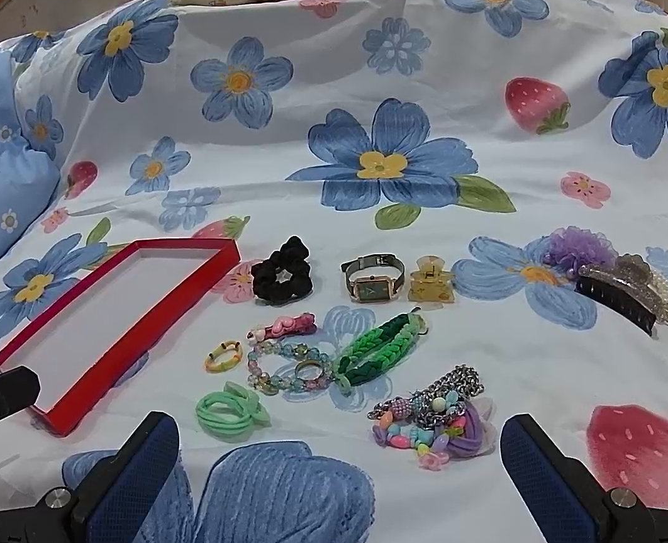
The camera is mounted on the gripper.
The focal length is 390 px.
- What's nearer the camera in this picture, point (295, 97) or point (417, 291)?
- Point (417, 291)
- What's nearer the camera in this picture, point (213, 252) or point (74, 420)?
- Point (74, 420)
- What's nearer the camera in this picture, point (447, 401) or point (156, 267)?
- Point (447, 401)
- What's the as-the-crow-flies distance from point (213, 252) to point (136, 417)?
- About 25 cm
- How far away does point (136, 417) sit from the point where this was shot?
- About 26 cm
